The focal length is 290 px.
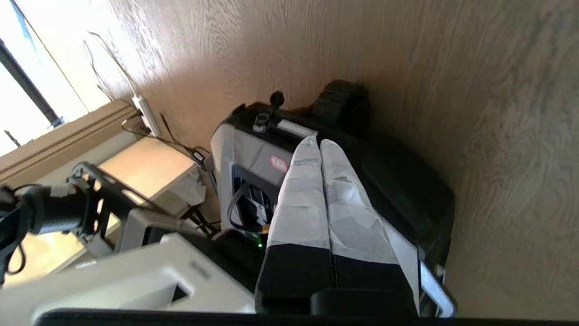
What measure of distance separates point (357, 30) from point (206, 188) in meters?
1.105

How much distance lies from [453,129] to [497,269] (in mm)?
355

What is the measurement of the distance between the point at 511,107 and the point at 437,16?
0.177 m

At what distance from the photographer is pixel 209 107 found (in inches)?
39.58

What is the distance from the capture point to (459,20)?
414 mm

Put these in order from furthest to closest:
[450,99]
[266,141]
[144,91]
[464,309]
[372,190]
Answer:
1. [144,91]
2. [464,309]
3. [450,99]
4. [266,141]
5. [372,190]

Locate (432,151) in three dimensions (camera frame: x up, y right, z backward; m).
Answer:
(0.017, 0.273, -0.565)

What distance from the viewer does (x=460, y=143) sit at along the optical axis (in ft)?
1.709

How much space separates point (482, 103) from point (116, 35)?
49.17 inches

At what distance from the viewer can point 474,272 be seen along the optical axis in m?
0.680

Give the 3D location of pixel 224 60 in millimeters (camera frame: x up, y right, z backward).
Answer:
(273, -184, -806)

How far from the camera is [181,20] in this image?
0.817 meters

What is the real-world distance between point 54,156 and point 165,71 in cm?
65.4

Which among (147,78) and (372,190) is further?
(147,78)

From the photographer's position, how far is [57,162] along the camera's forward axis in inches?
49.21

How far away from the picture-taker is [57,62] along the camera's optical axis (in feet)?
6.229

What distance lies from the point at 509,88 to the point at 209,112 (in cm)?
86.0

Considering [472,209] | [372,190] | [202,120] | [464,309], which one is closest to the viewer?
[372,190]

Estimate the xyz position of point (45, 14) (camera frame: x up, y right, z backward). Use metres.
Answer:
(0.741, -1.256, -1.496)

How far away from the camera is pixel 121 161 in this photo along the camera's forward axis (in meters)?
1.389

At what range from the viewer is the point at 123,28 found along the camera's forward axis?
1.060m

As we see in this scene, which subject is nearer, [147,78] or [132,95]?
[147,78]

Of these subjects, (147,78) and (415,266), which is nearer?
(415,266)
